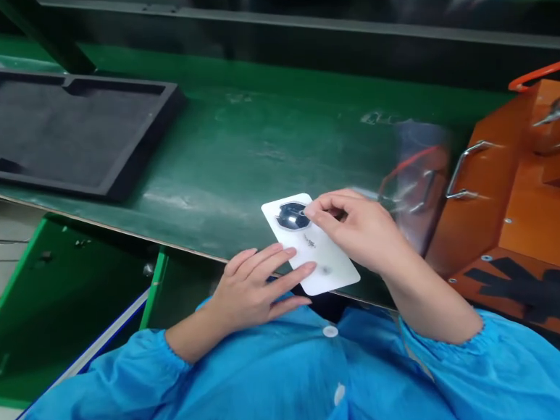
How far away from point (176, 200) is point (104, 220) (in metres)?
0.116

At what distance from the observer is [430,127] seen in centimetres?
40.5

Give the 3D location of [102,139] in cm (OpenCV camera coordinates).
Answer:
(-29.2, -15.4, 34.0)

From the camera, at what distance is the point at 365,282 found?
31.7 centimetres

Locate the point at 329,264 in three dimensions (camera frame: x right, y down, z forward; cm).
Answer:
(6.2, 9.3, 32.1)

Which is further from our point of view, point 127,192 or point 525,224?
point 127,192

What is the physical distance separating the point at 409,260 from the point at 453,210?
5.70 inches

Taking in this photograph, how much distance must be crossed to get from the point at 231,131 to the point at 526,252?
40.4 centimetres

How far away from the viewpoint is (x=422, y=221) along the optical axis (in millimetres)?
375

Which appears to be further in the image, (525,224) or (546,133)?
(546,133)

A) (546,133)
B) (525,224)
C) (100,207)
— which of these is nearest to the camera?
(525,224)

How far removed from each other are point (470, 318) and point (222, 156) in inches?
14.66

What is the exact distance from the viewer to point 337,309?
0.410m

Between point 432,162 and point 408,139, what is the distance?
0.303 feet

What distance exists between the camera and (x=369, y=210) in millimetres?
245

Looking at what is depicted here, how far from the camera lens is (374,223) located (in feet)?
0.774

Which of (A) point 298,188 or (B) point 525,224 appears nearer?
(B) point 525,224

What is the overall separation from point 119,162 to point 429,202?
1.548ft

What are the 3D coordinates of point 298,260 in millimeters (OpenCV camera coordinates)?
(23, 87, 320)

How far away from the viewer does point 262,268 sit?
0.976 feet

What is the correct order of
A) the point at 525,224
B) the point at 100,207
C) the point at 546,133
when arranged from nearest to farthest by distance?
the point at 525,224
the point at 546,133
the point at 100,207

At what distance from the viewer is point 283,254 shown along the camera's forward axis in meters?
0.307

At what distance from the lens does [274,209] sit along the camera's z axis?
336mm
